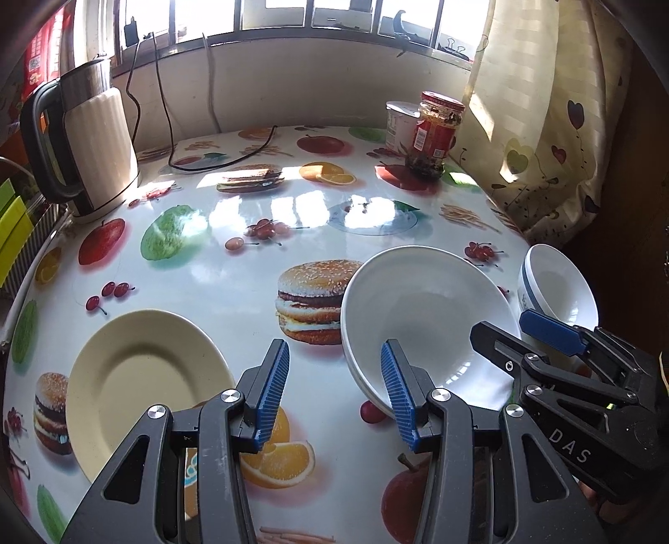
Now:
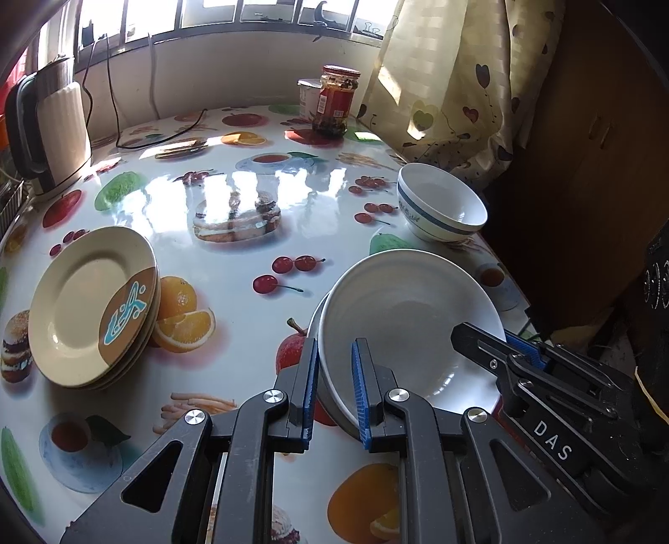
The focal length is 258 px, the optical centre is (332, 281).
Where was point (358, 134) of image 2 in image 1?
[453, 176]
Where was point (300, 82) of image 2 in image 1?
[389, 106]
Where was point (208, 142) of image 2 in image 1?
[284, 174]
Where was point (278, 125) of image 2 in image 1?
[365, 157]
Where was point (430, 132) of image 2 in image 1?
[523, 176]
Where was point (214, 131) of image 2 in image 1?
[288, 157]
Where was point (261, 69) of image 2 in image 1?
[339, 84]
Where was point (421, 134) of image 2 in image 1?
[514, 177]
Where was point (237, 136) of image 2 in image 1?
[319, 169]
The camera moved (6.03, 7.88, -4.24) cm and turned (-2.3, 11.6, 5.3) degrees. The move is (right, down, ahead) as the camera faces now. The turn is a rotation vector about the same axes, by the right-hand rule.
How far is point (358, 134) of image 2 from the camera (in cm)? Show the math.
In image 1: (453, 176)
Lens distortion: too large to triangulate
Depth by eye ≈ 45.4 cm
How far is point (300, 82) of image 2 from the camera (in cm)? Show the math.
In image 1: (389, 106)
Lens distortion: too large to triangulate
Depth by eye ≈ 39.8 cm
